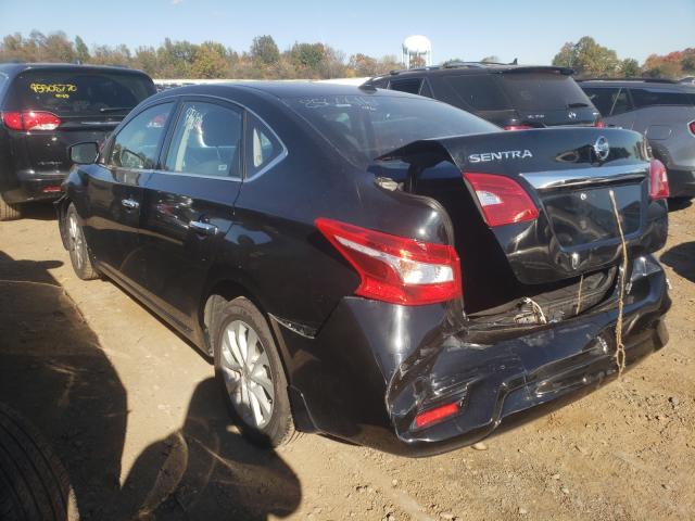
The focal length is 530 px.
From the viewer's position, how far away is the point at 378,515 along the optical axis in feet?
7.11

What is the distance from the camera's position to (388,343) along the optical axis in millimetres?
1836

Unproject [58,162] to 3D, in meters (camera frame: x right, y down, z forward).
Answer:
(-3.36, -1.14, 6.19)

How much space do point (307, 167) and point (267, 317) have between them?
67cm

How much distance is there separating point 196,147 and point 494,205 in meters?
1.79

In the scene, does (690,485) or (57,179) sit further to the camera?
(57,179)

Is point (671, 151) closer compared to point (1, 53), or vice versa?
point (671, 151)

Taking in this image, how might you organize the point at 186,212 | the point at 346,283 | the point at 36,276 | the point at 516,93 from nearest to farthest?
the point at 346,283
the point at 186,212
the point at 36,276
the point at 516,93

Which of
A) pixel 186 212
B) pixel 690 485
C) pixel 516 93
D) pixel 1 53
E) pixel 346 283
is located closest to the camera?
pixel 346 283

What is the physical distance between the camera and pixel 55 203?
505cm

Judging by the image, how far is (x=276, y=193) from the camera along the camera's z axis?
2260 mm

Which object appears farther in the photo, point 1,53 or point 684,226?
point 1,53

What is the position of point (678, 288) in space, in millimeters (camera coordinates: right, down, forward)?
(2758, 231, 4449)

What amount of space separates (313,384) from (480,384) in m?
0.63

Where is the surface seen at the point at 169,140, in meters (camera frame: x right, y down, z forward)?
(-1.05, -0.71, 3.16)

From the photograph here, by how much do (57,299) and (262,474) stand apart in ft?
9.55

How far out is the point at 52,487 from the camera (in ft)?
5.40

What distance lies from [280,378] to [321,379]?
0.34 meters

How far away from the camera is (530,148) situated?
2020 mm

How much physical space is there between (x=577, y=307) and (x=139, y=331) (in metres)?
2.88

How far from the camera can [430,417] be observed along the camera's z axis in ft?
6.10

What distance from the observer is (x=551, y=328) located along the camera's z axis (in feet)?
7.11

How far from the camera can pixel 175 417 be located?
2.81 meters
